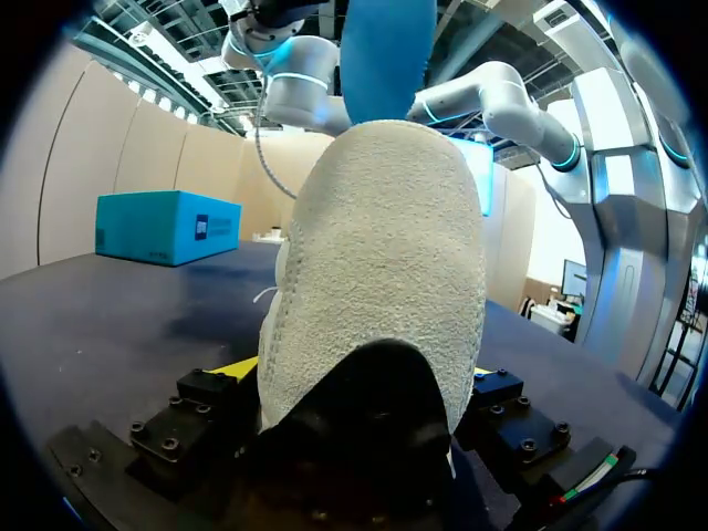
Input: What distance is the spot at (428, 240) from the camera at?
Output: Maybe 2.4 inches.
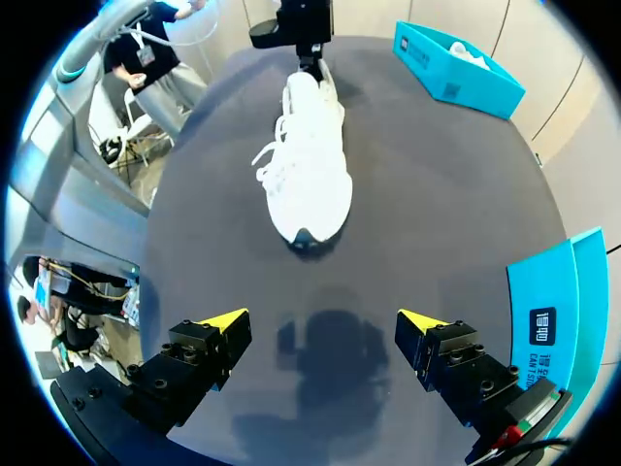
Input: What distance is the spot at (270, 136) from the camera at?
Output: Maybe 13.1 inches.
